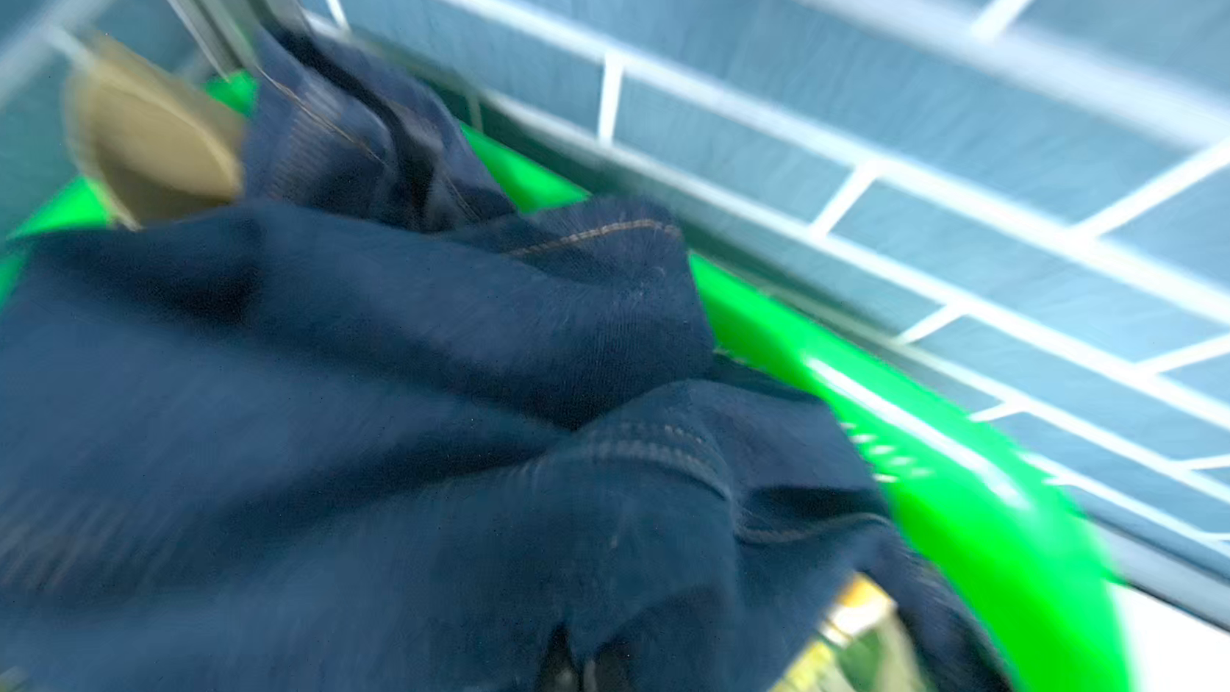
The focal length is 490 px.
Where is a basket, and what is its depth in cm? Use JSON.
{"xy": [959, 488], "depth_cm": 18.7}
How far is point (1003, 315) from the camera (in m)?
0.213
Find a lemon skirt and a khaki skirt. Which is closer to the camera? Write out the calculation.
Lemon skirt: pixel (842, 679), depth ≈ 14.5 cm
Khaki skirt: pixel (148, 159), depth ≈ 18.7 cm
Depths: 14.5 < 18.7
Closer: lemon skirt
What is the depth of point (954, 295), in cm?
21.6
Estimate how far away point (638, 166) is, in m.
0.232
